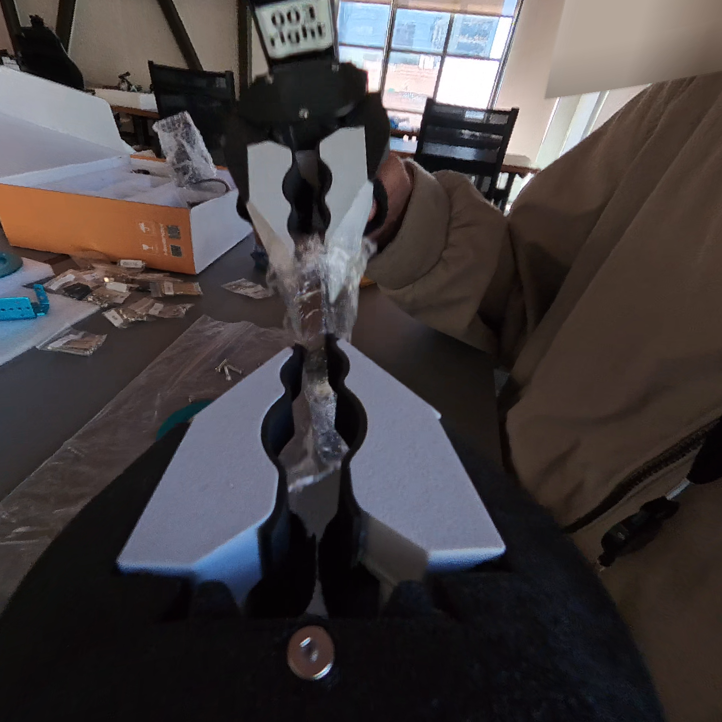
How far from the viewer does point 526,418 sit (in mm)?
337

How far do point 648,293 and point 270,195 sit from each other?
239mm

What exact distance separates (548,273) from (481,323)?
0.226 ft

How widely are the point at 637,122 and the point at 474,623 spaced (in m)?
0.40

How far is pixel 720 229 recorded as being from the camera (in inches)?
9.56

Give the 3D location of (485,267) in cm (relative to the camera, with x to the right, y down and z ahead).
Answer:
(10.4, -7.9, 35.8)

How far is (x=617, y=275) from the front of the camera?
0.29 metres

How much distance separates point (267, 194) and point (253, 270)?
392 millimetres

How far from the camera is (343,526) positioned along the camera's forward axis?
9.72 inches

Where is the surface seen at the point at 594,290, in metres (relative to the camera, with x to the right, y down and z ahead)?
(0.159, -0.048, 0.297)

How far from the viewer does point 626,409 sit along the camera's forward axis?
26.4 cm

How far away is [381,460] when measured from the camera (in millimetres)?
84

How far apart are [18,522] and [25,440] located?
0.239ft

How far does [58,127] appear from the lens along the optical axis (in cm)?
73.4

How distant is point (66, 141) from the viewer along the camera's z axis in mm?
699

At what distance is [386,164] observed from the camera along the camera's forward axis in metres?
0.28

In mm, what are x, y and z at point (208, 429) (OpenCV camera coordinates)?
(-37, 16, 87)
